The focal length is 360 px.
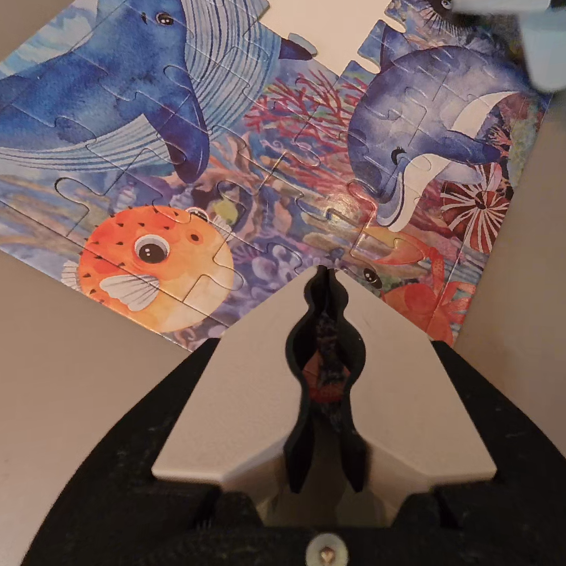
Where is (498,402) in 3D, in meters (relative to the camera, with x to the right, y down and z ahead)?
(0.048, 0.027, 0.071)

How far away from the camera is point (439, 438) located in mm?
65

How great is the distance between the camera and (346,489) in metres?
0.129

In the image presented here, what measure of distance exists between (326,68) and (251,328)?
0.491 feet

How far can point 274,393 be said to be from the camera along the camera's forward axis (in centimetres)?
8.0

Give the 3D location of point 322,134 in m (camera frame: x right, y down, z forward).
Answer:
(0.020, -0.069, 0.176)

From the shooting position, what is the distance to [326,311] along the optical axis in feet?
0.410

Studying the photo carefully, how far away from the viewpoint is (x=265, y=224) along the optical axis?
158 millimetres

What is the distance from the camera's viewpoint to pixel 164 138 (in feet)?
0.539

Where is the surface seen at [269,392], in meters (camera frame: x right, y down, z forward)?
(-0.002, 0.025, 0.081)

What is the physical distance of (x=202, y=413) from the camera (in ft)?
0.254

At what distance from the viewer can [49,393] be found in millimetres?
130

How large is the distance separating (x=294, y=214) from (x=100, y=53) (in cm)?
10.5

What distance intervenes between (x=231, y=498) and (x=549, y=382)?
164 mm

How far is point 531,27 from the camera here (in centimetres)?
18.0
